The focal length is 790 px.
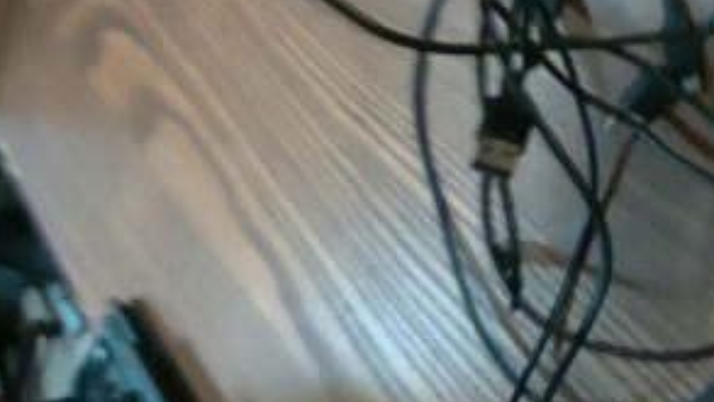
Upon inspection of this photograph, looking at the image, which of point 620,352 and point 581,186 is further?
point 581,186

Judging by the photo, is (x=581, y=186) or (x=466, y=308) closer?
(x=581, y=186)

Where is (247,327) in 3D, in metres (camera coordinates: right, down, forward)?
(-0.063, 0.076, 0.480)

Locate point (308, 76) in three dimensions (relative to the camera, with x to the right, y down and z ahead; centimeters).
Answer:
(-2.6, -7.0, 46.1)

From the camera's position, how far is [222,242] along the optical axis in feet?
1.672

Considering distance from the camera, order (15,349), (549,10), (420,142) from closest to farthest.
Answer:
(549,10) → (420,142) → (15,349)

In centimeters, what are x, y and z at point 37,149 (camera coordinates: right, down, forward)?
(-28.0, -4.5, 75.2)

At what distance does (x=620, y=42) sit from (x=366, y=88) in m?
0.151

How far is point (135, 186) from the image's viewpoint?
1.983ft

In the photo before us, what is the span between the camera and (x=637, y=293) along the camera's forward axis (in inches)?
11.40

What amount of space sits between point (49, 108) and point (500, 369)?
544 millimetres

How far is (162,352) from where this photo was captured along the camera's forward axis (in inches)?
21.47

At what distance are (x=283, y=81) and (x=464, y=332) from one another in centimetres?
20.1

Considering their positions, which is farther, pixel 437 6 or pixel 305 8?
pixel 305 8

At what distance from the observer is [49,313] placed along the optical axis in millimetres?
2648

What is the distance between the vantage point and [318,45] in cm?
45.7

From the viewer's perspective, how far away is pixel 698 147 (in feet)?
0.912

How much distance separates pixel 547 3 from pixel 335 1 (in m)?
0.146

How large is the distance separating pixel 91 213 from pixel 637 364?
48.7 cm

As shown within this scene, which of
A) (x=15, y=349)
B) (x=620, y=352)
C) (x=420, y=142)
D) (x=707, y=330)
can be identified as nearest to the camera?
(x=707, y=330)

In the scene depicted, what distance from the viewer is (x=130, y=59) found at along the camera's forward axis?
631mm

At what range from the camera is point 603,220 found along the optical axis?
0.304m

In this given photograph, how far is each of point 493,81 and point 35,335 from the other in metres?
2.606
